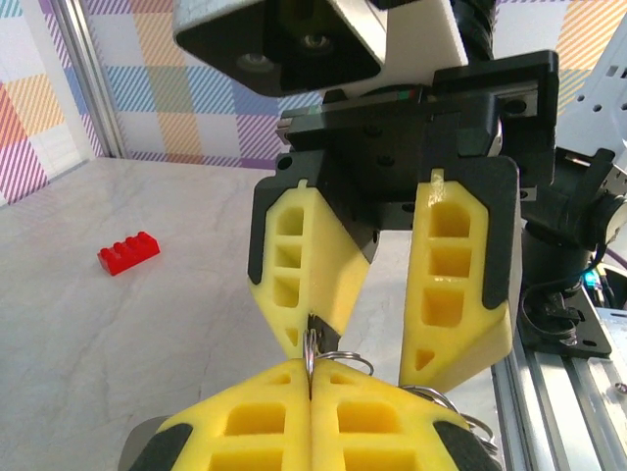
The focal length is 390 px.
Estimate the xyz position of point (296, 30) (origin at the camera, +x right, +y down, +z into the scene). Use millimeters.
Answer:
(-3, -46, 85)

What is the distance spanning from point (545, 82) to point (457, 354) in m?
0.08

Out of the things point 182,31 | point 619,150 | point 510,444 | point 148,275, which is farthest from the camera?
point 148,275

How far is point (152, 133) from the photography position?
81.3 cm

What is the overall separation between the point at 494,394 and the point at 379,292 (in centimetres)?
14.5

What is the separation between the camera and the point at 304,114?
14.2 cm

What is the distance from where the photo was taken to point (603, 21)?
1.722ft

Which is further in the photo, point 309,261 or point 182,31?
point 309,261

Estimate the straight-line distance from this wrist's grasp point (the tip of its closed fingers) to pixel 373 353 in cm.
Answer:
27.0

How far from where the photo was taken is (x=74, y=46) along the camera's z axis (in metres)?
0.72

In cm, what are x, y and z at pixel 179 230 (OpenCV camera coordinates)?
(-17.8, -0.9, 53.5)

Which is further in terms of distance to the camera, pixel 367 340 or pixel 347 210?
pixel 367 340

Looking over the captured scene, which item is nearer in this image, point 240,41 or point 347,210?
point 240,41

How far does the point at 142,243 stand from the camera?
0.48 m

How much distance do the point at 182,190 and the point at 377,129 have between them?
56.4 cm

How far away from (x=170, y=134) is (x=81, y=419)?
2.055ft

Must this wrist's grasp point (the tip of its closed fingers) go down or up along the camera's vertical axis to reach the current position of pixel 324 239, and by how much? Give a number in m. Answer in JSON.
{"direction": "up", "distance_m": 0.034}

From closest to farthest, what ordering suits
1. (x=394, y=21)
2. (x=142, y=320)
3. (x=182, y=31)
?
(x=182, y=31) < (x=394, y=21) < (x=142, y=320)

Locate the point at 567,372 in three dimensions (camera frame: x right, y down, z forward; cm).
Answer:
(22.1, 11.5, 32.4)

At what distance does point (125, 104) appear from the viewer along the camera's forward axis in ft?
2.60

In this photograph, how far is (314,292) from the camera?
0.12 m

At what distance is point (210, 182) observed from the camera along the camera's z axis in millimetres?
664

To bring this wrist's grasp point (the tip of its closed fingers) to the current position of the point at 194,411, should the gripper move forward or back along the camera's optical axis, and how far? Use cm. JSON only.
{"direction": "back", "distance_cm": 2.5}

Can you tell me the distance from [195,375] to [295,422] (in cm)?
30.1

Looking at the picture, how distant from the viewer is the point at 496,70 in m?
0.11

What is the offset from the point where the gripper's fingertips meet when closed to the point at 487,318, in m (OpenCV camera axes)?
(0.043, -0.015, 0.002)

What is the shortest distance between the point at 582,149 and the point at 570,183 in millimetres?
29
